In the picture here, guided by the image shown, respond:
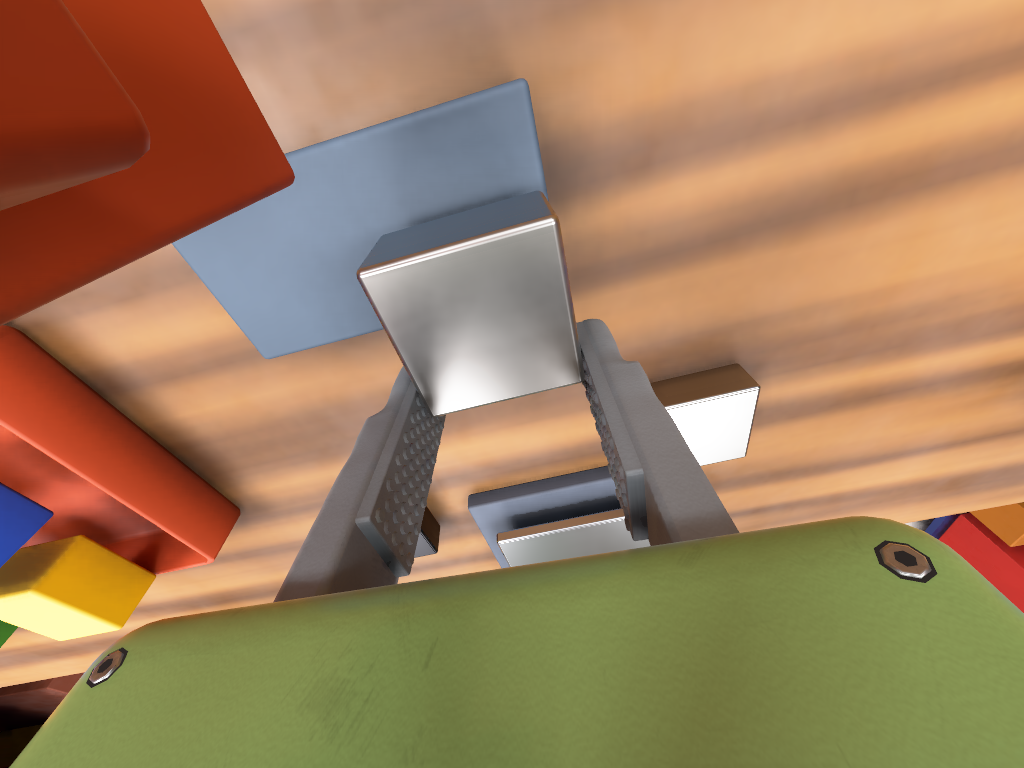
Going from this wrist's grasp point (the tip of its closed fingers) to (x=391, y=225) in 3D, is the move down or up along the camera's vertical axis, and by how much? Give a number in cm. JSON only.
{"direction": "up", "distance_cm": 3.9}

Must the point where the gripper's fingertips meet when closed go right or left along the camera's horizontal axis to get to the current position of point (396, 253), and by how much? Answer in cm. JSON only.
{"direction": "left", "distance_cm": 2.6}

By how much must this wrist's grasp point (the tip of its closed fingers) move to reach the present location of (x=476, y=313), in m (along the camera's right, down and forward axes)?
(-0.007, -0.006, -0.049)

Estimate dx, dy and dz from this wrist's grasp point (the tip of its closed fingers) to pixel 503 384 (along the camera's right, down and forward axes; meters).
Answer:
(-0.001, 0.012, -0.034)

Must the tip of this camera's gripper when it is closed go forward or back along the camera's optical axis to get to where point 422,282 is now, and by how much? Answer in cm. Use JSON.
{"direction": "back", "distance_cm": 5.5}

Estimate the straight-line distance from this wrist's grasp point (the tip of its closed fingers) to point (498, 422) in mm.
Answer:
79

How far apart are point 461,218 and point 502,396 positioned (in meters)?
0.051

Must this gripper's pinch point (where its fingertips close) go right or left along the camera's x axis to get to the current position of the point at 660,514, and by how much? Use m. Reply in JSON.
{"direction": "right", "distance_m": 0.027}

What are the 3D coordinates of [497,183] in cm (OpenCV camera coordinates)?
(-0.4, -6.1, 11.4)

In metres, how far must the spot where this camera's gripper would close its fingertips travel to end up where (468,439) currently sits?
0.093

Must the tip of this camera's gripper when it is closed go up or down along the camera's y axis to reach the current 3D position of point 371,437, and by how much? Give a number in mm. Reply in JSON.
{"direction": "down", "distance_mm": 26}

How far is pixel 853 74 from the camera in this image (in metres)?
0.128

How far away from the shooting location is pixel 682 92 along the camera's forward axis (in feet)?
0.420

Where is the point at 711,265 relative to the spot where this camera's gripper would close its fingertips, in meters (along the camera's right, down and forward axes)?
(0.091, -0.041, 0.021)

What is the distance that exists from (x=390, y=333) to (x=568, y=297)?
0.047 meters

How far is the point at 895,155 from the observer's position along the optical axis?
144 mm

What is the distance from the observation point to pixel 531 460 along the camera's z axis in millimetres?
239

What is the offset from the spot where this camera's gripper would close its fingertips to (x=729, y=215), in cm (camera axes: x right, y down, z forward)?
(9.1, -5.7, 0.8)

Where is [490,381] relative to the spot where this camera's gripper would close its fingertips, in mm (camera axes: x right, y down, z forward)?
(-4, 11, -35)

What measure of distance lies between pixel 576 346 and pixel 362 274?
0.058 m
